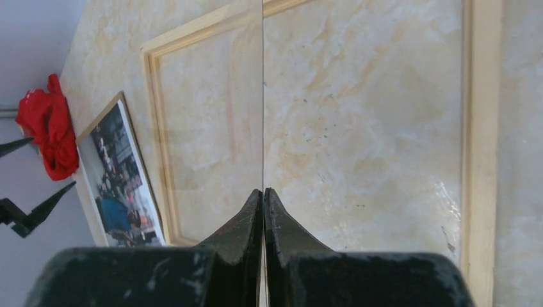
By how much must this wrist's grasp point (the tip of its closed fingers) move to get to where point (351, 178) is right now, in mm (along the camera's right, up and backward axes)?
(81, -2, -118)

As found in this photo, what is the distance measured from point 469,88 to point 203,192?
34.3cm

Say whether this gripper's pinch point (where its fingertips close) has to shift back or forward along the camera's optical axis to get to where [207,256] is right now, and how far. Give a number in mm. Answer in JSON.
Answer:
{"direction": "back", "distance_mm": 115}

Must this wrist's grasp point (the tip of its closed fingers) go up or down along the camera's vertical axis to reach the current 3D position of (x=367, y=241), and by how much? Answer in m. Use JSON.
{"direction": "down", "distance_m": 0.063}

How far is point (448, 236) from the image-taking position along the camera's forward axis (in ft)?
0.730

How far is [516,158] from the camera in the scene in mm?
190

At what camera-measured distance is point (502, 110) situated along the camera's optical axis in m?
0.190

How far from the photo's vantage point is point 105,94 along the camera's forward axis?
565mm

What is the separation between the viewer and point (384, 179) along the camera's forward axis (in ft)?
0.813

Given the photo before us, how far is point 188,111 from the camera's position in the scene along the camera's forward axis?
1.330 ft

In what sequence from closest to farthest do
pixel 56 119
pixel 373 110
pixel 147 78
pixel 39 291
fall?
pixel 39 291 < pixel 373 110 < pixel 147 78 < pixel 56 119

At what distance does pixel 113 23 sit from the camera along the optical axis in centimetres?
50.0

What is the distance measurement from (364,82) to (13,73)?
2.803 feet

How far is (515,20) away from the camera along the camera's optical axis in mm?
179

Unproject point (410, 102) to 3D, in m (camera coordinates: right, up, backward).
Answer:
(0.113, 0.044, -0.225)

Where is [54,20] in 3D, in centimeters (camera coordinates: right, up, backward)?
(-47.6, 29.4, -59.8)

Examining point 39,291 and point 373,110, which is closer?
point 39,291

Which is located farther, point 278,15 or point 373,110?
point 278,15

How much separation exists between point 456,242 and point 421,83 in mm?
130

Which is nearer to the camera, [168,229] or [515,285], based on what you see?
[515,285]

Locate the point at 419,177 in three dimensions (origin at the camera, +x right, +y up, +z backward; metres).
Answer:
(0.123, -0.018, -0.230)

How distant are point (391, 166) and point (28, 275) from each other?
88.0 cm

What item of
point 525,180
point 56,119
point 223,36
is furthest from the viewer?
point 56,119

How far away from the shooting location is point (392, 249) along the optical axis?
0.831 ft

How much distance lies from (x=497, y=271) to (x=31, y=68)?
0.962 meters

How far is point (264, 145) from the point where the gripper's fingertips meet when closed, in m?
0.181

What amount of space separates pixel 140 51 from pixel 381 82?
0.403m
